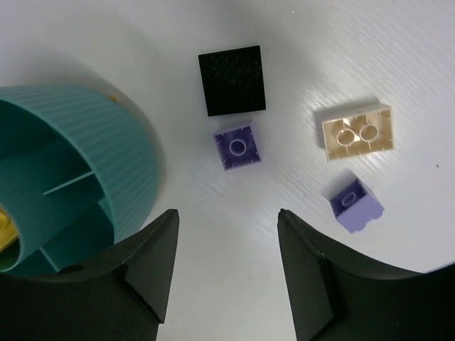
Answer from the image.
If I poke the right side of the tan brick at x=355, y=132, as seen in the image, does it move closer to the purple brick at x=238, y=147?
yes
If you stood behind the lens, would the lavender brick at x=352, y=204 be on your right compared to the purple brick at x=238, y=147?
yes
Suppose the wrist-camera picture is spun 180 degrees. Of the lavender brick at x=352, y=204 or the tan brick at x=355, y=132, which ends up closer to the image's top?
the lavender brick
